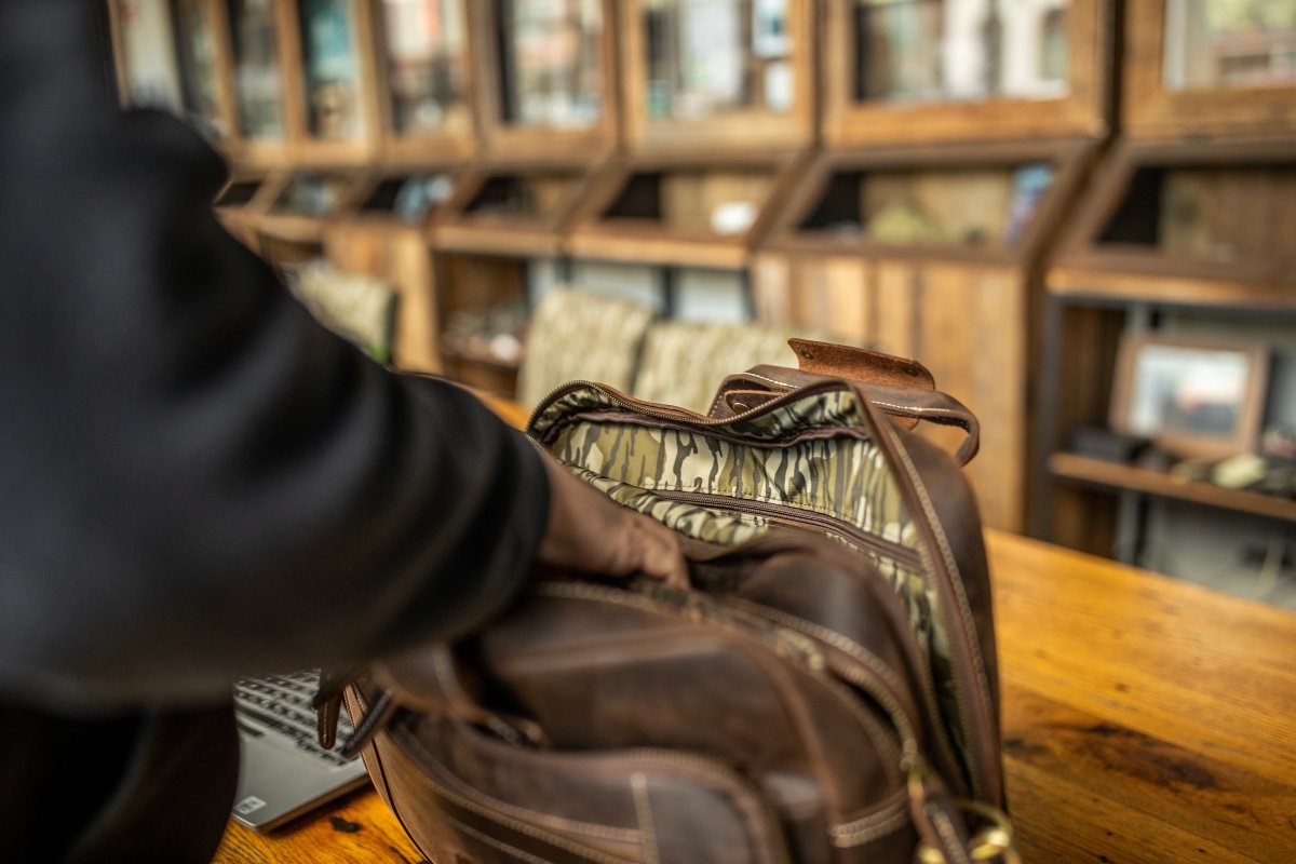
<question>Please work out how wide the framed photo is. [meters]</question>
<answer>0.26 m</answer>
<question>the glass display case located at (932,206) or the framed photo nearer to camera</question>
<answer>The framed photo</answer>
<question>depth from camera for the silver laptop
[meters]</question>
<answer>1.66 m</answer>
